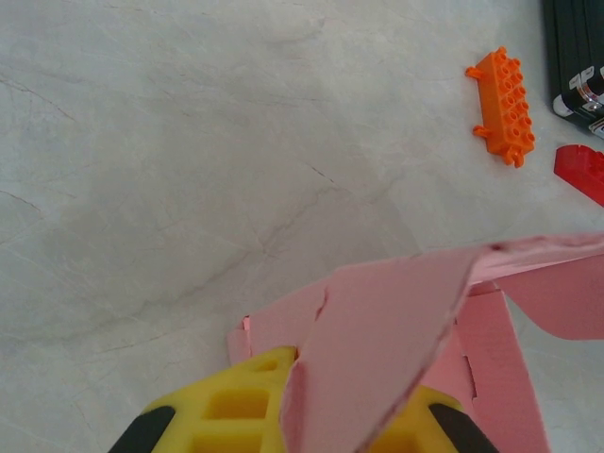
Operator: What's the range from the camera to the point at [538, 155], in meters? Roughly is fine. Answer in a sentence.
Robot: The point at [538, 155] is at a depth of 0.34 m.
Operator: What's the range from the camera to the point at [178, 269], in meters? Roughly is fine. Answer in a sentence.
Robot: The point at [178, 269] is at a depth of 0.20 m.
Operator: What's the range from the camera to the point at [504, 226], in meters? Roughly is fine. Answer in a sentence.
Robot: The point at [504, 226] is at a depth of 0.29 m.
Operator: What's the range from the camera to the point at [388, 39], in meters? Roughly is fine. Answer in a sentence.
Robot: The point at [388, 39] is at a depth of 0.32 m.
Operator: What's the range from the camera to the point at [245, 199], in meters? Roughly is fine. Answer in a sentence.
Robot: The point at [245, 199] is at a depth of 0.22 m.
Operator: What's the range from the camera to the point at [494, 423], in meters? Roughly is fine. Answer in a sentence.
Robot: The point at [494, 423] is at a depth of 0.21 m.
